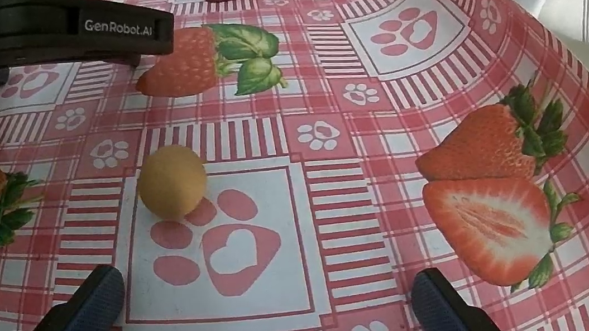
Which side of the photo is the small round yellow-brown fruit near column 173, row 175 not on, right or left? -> right
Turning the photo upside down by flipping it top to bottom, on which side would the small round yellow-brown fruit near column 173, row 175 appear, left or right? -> left
